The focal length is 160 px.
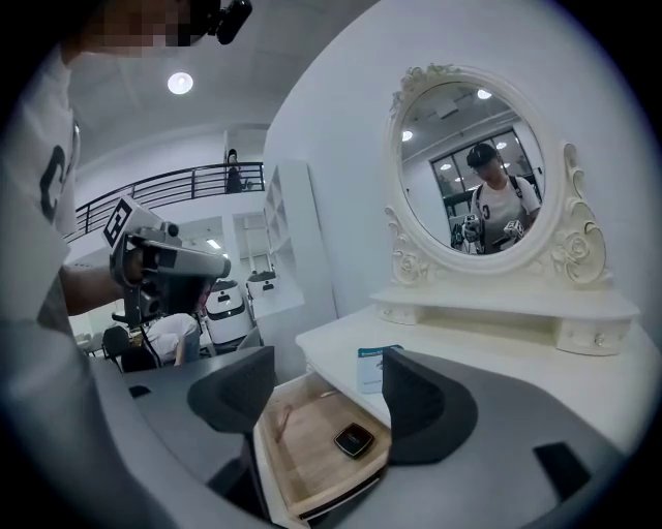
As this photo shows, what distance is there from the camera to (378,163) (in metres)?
0.590

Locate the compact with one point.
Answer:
(354,441)

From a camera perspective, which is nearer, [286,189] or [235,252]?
[286,189]

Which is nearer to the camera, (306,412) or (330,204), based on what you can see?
(306,412)

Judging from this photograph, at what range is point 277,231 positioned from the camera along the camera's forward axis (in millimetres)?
1632

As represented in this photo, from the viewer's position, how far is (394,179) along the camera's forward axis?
0.512 m

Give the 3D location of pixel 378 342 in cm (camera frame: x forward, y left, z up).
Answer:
(41.0, -14.2, -20.2)

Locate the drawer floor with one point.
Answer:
(305, 449)

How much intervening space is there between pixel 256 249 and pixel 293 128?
11.324 ft

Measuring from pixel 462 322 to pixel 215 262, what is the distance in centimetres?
58.5

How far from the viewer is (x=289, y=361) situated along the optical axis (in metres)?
1.043

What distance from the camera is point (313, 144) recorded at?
103.1 cm

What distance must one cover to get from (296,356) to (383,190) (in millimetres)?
1190

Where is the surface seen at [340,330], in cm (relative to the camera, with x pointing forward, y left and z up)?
(55.0, -4.7, -21.6)

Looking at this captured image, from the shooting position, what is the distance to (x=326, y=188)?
3.342 feet

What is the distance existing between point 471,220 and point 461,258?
122 millimetres

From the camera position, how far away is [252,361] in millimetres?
67

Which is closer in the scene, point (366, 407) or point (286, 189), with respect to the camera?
point (366, 407)

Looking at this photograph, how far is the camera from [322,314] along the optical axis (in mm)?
1182
